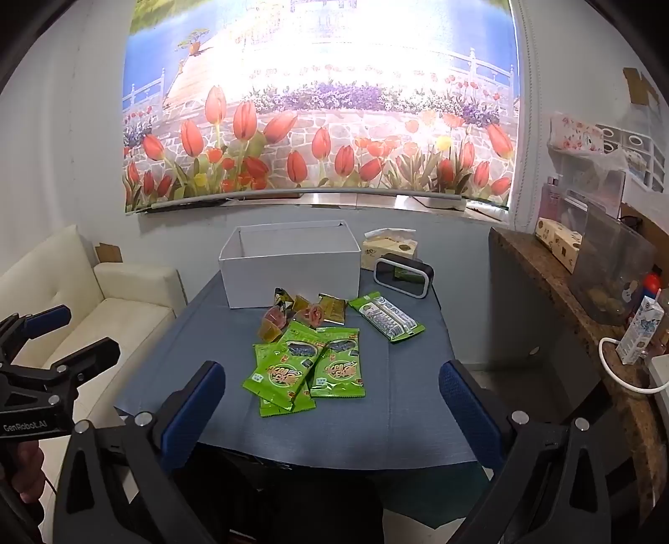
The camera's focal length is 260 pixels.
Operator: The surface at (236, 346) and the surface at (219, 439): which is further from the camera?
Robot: surface at (236, 346)
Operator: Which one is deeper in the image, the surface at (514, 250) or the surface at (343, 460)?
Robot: surface at (514, 250)
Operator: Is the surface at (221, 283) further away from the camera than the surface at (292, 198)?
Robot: No
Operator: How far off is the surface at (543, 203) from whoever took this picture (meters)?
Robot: 0.63
